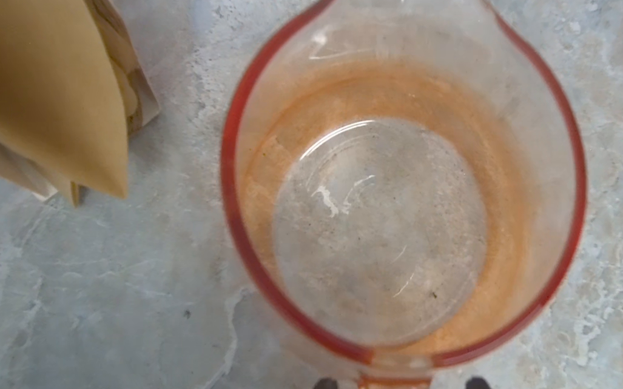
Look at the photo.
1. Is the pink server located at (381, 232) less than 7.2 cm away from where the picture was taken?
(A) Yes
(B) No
B
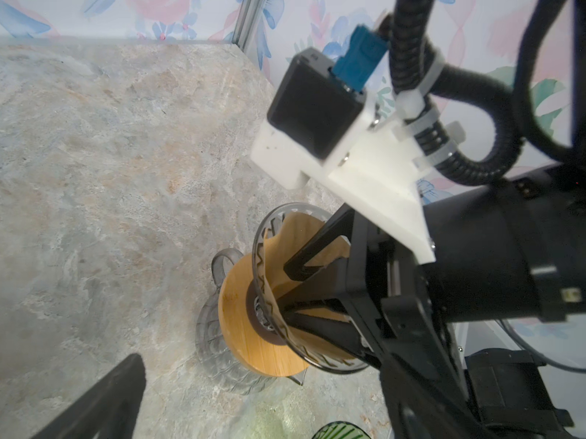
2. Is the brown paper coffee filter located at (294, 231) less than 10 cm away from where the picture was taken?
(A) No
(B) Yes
A
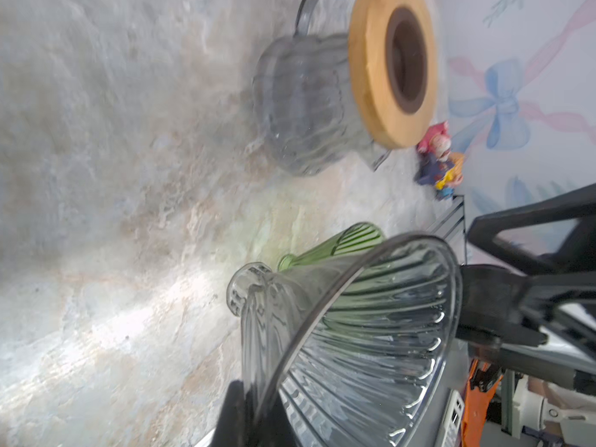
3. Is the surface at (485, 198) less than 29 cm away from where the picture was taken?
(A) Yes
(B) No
B
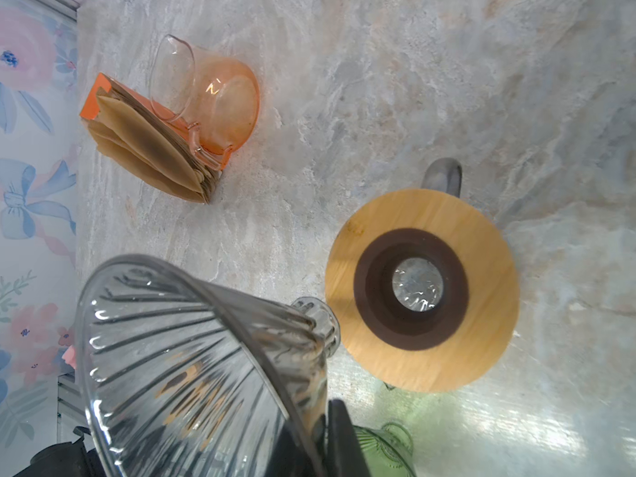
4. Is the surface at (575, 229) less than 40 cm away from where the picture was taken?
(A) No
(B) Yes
B
